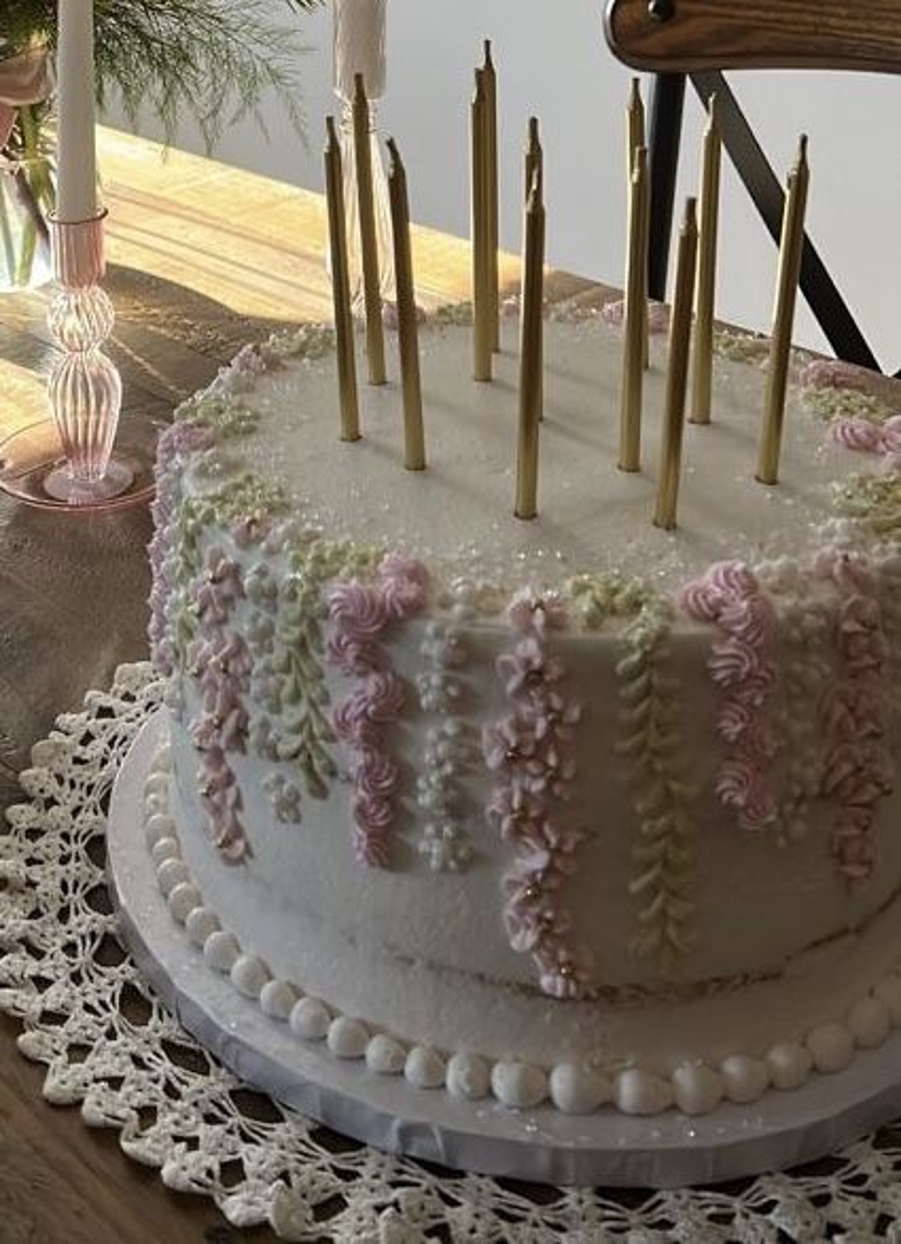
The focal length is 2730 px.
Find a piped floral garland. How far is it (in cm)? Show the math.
Position in the image: (535, 795)
Endpoints: (526, 592), (552, 994)
Apparent size = sqrt((552 - 526)^2 + (994 - 592)^2) = 403 px
True size: about 10.9 cm
Distance from the camera = focal length * true size / apparent size = 2730 * 10.9 / 403 = 73.8 cm
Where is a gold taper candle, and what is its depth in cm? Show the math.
Position in the image: (783, 316)
Endpoints: (766, 482), (804, 134)
Apparent size = sqrt((804 - 766)^2 + (482 - 134)^2) = 350 px
True size: about 9.9 cm
Distance from the camera = focal length * true size / apparent size = 2730 * 9.9 / 350 = 77.2 cm
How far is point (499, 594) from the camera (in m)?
0.739
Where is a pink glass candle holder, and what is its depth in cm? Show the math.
Position in the image: (83, 369)
Endpoints: (77, 221), (87, 505)
Apparent size = sqrt((87 - 77)^2 + (505 - 221)^2) = 284 px
True size: about 11.2 cm
Distance from the camera = focal length * true size / apparent size = 2730 * 11.2 / 284 = 107.7 cm
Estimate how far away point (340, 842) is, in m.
0.772
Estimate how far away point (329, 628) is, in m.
0.746
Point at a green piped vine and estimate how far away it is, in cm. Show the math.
Position in the image: (651, 761)
Endpoints: (626, 579), (677, 965)
Apparent size = sqrt((677 - 626)^2 + (965 - 579)^2) = 389 px
True size: about 10.5 cm
Distance from the camera = focal length * true size / apparent size = 2730 * 10.5 / 389 = 73.7 cm
